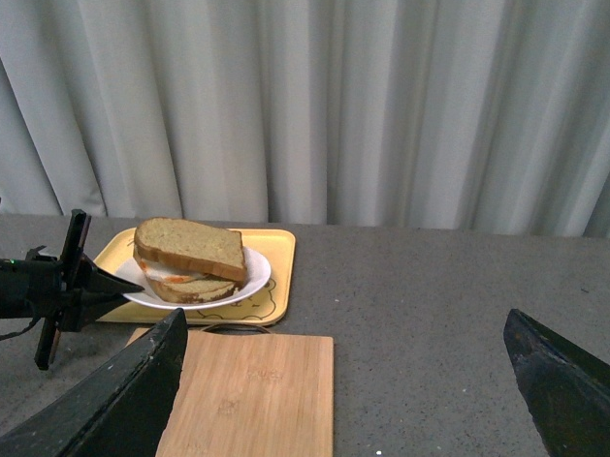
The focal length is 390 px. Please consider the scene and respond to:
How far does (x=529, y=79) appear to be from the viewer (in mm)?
595

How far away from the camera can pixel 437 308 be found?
517 mm

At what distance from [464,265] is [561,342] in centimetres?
55.9

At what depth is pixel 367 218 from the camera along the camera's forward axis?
724mm

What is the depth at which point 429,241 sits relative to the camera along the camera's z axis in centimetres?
67.0

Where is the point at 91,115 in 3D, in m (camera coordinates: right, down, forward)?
(-0.363, -0.192, 0.654)

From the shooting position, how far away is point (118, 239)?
0.67 meters

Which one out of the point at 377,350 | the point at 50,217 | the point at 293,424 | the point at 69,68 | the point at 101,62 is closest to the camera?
the point at 293,424

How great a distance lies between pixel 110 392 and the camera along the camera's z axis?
0.07 meters

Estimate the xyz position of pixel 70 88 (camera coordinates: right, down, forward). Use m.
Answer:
(-0.391, -0.234, 0.641)

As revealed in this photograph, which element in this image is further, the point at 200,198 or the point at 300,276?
the point at 200,198

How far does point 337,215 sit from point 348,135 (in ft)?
0.52

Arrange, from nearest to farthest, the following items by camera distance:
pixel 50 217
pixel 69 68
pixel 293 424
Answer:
pixel 293 424 < pixel 69 68 < pixel 50 217

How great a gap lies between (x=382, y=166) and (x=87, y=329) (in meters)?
0.51

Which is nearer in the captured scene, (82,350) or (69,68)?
(82,350)

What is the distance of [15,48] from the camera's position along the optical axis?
0.57 meters

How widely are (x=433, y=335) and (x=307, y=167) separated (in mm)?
346

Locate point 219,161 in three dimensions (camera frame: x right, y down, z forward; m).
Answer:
(-0.147, -0.116, 0.666)

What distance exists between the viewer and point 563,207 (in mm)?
687

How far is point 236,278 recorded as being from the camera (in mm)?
496

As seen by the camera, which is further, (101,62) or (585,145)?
(585,145)

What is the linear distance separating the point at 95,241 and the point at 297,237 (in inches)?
13.89

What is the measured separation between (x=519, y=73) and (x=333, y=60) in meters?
0.29
